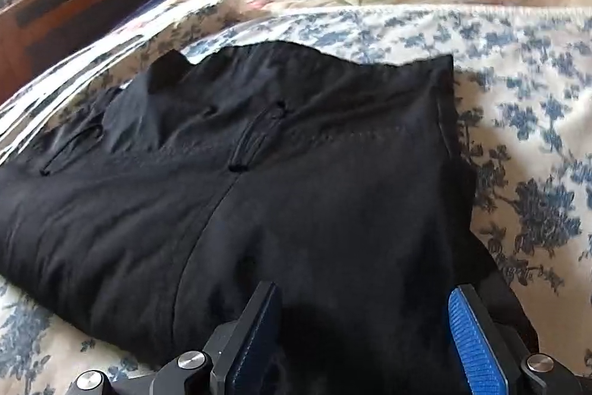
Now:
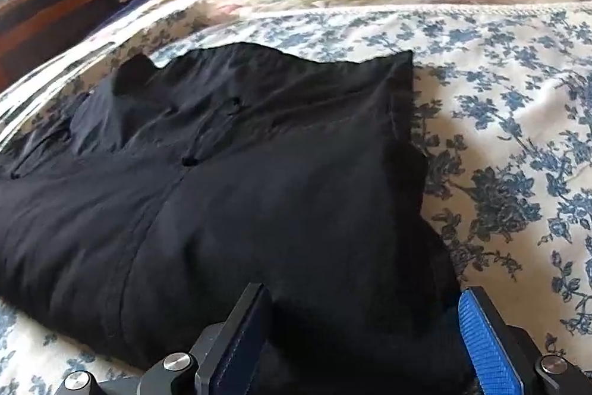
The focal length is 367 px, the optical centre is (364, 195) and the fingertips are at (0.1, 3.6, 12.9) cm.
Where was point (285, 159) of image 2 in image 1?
[333, 169]
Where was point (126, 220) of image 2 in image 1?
[172, 230]
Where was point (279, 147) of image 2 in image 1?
[327, 155]
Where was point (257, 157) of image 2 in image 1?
[306, 166]
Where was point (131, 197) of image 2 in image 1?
[176, 204]
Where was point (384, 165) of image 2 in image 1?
[432, 175]
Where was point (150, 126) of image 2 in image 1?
[188, 127]
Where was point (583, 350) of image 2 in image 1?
out of view
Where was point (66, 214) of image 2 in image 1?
[106, 220]
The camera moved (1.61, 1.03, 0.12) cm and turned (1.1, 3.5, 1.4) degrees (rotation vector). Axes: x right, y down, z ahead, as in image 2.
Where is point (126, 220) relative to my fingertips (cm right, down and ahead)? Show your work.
In image 1: (172, 230)
Lens distortion: noticeable, but triangulation still works here
Without the rotation = (172, 230) rotated by (-1.1, -3.5, -1.4) degrees = (143, 244)
Shift in y = 244 - 220 = 24 px
Pixels from centre = 244 - 195 = 49 px
Depth = (focal length * move down - pixels from centre * move ahead) / shift = (367 * 1.03 - 49 * 0.12) / 24 = (378.01 - 5.88) / 24 = 372.13 / 24 = 15.5 cm
Right of the camera ~ -11.8 cm
Down from the camera ~ 1.2 cm
From the fingertips = (right, down, depth) - fingertips = (-11.8, 1.2, 15.5) - (0.1, 3.6, 12.9) = (-11.9, -2.4, 2.6) cm
Would the fingertips close on that exact spot? no
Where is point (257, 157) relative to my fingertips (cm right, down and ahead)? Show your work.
In image 1: (306, 166)
Lens distortion: too large to triangulate
Depth by eye ~ 18.6 cm
Right of the camera ~ -5.6 cm
Down from the camera ~ -2.0 cm
From the fingertips = (right, down, depth) - fingertips = (-5.6, -2.0, 18.6) - (0.1, 3.6, 12.9) = (-5.7, -5.6, 5.7) cm
Would the fingertips close on that exact spot? no
